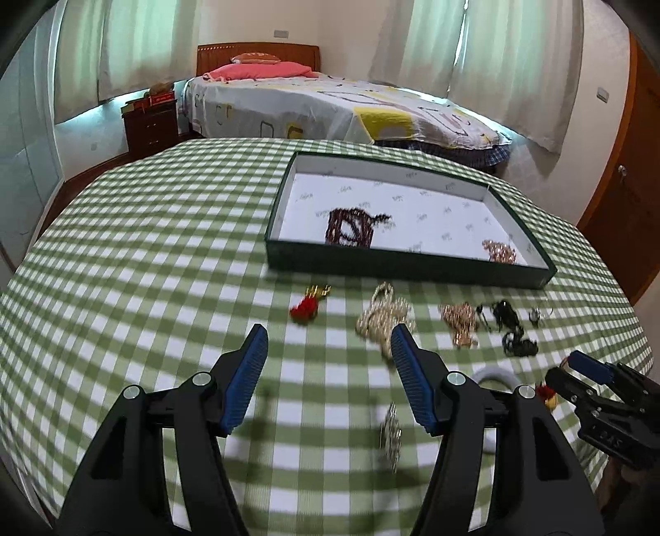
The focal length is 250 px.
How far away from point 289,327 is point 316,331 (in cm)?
1.9

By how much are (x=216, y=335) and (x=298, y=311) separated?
2.48 inches

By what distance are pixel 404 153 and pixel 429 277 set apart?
436mm

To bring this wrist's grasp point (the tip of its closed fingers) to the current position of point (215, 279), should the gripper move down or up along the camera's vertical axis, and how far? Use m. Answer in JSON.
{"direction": "up", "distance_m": 0.023}

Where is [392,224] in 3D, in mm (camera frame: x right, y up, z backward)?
(71, 49, -286)

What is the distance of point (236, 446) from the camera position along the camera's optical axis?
11.2 centimetres

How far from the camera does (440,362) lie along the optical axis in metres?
0.084

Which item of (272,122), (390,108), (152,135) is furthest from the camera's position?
(152,135)

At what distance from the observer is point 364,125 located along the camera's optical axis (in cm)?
53.2

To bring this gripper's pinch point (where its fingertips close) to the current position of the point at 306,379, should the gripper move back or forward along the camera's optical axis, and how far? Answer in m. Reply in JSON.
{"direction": "forward", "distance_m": 0.021}

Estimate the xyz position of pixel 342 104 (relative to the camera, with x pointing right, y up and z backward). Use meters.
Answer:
(0.030, 0.407, -0.548)

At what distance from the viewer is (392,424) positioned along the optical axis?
0.437ft

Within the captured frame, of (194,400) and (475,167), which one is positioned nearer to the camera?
(194,400)

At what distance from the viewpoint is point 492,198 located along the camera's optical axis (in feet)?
1.164

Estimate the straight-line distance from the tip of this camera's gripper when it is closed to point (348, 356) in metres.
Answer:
0.047

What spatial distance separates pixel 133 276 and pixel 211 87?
1532 mm

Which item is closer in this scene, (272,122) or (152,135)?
(272,122)

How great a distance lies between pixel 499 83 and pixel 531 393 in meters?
1.859

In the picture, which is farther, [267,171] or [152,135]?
[152,135]

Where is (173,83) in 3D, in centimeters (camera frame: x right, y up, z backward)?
(-125.3, 145.3, -133.8)

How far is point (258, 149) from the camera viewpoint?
41.5 cm

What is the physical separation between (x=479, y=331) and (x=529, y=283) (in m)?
0.117

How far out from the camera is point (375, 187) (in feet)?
1.144

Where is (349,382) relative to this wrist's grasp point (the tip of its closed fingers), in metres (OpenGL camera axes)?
(0.013, -0.041, -0.023)

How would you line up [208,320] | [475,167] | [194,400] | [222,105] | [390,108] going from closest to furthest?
[194,400] < [208,320] < [390,108] < [222,105] < [475,167]

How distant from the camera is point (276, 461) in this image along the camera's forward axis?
110 mm

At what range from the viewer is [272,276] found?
0.211m
